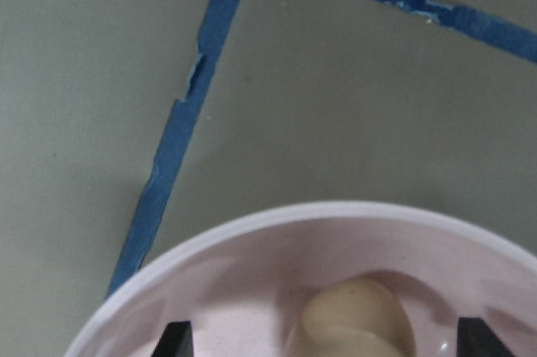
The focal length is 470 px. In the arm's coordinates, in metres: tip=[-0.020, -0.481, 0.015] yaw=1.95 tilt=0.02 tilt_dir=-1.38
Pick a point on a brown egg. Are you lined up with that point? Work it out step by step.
Brown egg: pixel (349, 348)
Where the gripper would land: (321, 335)
Error right in the image ~ 0.007 m
Error up in the image ~ 0.004 m
Image right, in the arm's axes = (cos(yaw), sin(yaw)) = (cos(1.95), sin(1.95)) = (-0.370, 0.929)
Image up, in the arm's axes = (-sin(yaw), cos(yaw)) = (-0.929, -0.370)
Move = error right * image right + error up * image up = 0.007 * (-0.370, 0.929) + 0.004 * (-0.929, -0.370) = (-0.006, 0.005) m
New position = tip + move = (-0.020, -0.481) + (-0.006, 0.005) = (-0.026, -0.476) m
Length of the move = sqrt((-0.006)**2 + 0.005**2) = 0.008 m
Lined up (within 0.02 m)? 0.008 < 0.02, so yes
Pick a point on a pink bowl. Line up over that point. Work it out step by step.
Pink bowl: pixel (241, 266)
Where the gripper would land: (321, 335)
Error right in the image ~ -0.028 m
Error up in the image ~ 0.022 m
Image right, in the arm's axes = (cos(yaw), sin(yaw)) = (cos(1.95), sin(1.95)) = (-0.370, 0.929)
Image up, in the arm's axes = (-sin(yaw), cos(yaw)) = (-0.929, -0.370)
Move = error right * image right + error up * image up = -0.028 * (-0.370, 0.929) + 0.022 * (-0.929, -0.370) = (-0.010, -0.034) m
New position = tip + move = (-0.020, -0.481) + (-0.010, -0.034) = (-0.030, -0.515) m
Length of the move = sqrt((-0.010)**2 + (-0.034)**2) = 0.035 m
Lined up before moving (within 0.02 m)? 0.035 >= 0.02, so no
